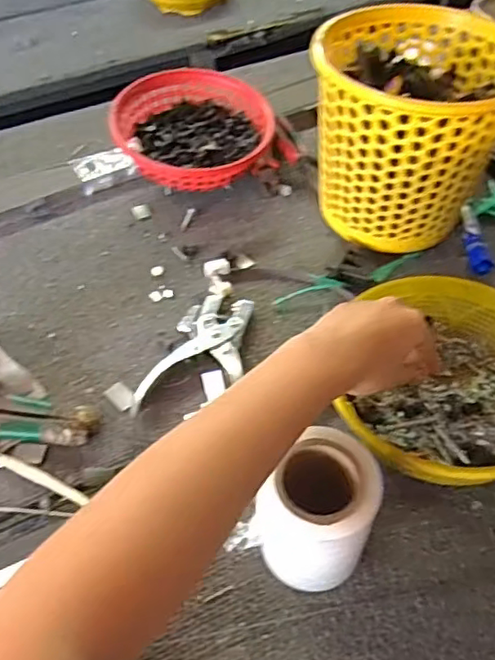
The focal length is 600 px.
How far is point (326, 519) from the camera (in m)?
0.376
